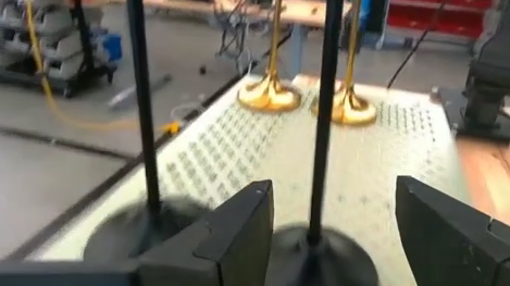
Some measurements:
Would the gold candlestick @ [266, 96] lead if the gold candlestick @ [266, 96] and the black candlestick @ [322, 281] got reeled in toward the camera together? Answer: no
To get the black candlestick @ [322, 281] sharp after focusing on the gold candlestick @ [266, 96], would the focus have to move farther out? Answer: no
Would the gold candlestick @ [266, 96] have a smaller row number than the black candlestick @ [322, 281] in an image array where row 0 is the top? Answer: yes
